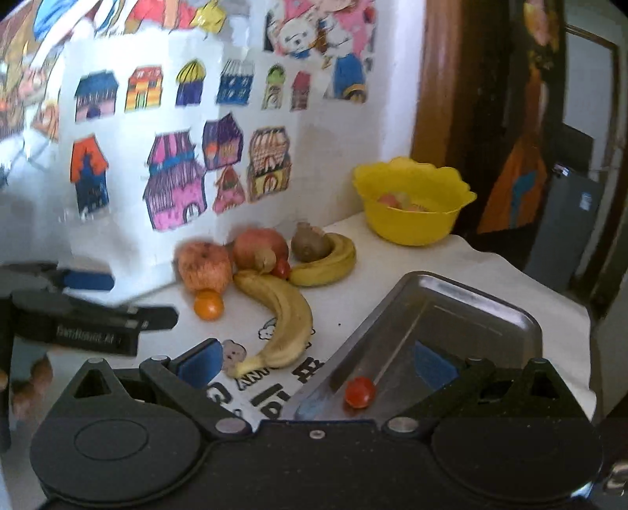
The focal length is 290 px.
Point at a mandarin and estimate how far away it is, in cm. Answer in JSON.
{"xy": [209, 305], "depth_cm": 29.0}
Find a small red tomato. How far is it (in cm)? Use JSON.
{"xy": [358, 392], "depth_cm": 21.7}
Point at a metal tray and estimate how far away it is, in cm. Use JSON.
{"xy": [470, 306], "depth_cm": 34.9}
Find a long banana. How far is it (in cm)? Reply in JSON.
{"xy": [278, 314], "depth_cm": 28.4}
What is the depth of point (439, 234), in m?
0.457
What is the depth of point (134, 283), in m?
0.299
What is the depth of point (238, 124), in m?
0.321
